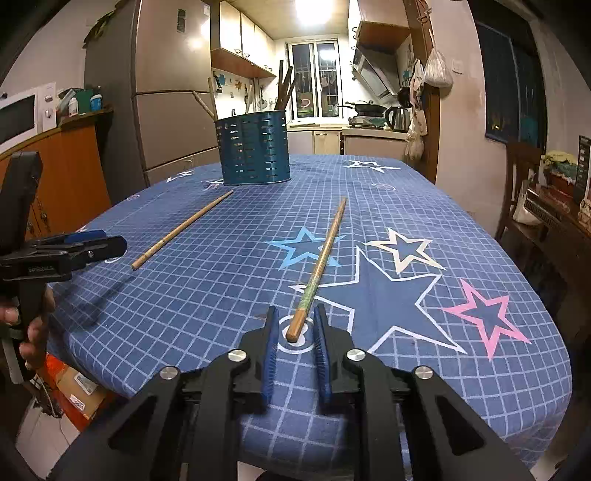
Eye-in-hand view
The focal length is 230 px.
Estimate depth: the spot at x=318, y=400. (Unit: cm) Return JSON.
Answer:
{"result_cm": 8.8}
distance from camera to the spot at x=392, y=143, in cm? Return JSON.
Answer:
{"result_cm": 133.4}
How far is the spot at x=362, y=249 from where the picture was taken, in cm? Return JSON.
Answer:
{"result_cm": 19.7}
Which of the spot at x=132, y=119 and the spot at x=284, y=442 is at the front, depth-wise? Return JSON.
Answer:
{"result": "spot at x=284, y=442"}
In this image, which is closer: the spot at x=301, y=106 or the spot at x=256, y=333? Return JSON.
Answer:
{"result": "spot at x=256, y=333"}
